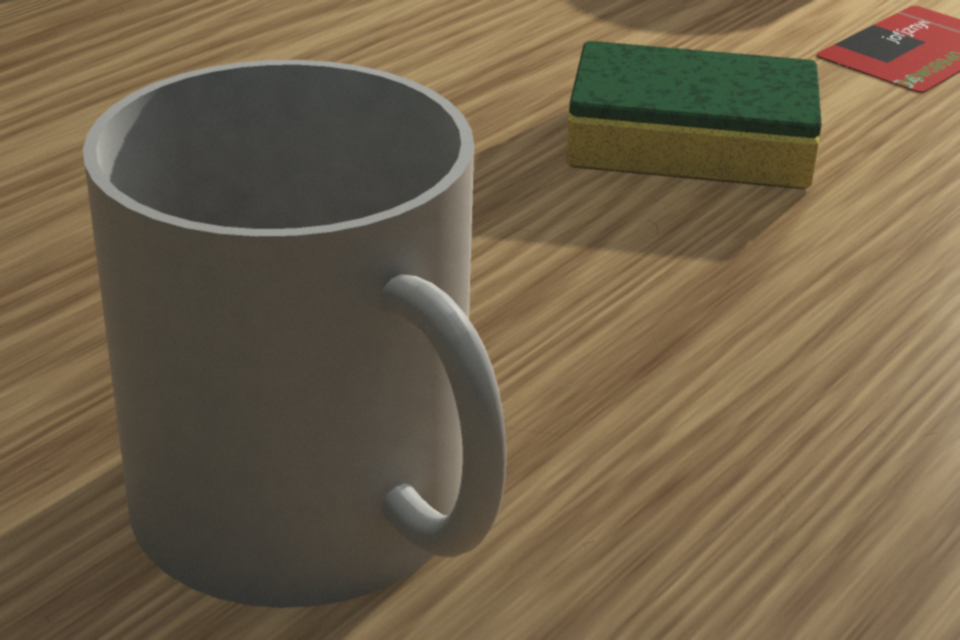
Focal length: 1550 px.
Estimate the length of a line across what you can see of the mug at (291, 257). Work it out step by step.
Real span ≈ 14.1 cm
Edge pixels: (267, 60), (335, 602)
Span in pixels = √((335 - 267)² + (602 - 60)²) = 546 px
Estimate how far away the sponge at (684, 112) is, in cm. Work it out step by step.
Real span ≈ 9.2 cm
Edge pixels: (570, 103), (821, 125)
Span in pixels = √((821 - 570)² + (125 - 103)²) = 252 px
Depth = focal length · real span / span in pixels = 1550 · 9.2 / 252 = 56.6 cm
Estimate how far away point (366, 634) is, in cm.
38.1
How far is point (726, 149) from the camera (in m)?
0.574
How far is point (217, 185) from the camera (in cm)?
41.5
